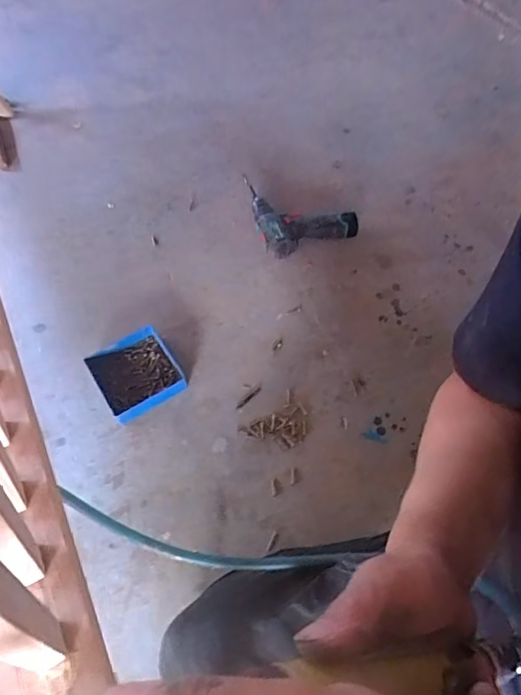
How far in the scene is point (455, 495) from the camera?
0.333 meters

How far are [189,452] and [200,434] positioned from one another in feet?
0.118

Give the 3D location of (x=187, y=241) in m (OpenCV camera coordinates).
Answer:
(-0.157, -0.228, 1.057)

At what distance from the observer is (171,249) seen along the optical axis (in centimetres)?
104.8

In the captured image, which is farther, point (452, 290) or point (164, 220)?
point (164, 220)

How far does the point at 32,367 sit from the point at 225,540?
1.562ft

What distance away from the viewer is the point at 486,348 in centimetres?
36.8

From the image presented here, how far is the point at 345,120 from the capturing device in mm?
1172

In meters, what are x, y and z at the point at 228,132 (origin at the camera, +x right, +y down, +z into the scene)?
(-0.081, -0.550, 1.256)

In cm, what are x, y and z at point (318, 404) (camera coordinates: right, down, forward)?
(10.3, 10.1, 87.3)

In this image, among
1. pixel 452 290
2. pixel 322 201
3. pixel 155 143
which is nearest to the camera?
pixel 452 290

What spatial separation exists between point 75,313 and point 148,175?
1.335ft

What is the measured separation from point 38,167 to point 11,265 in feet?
1.042

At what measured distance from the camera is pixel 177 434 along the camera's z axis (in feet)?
2.796

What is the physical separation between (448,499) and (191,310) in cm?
72.6

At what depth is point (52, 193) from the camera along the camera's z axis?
44.67 inches

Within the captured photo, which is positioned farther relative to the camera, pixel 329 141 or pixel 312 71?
pixel 312 71

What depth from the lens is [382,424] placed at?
2.800 ft

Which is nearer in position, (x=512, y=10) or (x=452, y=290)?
(x=452, y=290)

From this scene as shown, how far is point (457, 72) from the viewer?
1.250m

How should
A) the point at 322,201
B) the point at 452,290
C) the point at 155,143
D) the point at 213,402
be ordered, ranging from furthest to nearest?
the point at 155,143
the point at 322,201
the point at 452,290
the point at 213,402

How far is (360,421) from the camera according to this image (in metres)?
0.857

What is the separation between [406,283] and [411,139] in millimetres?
403
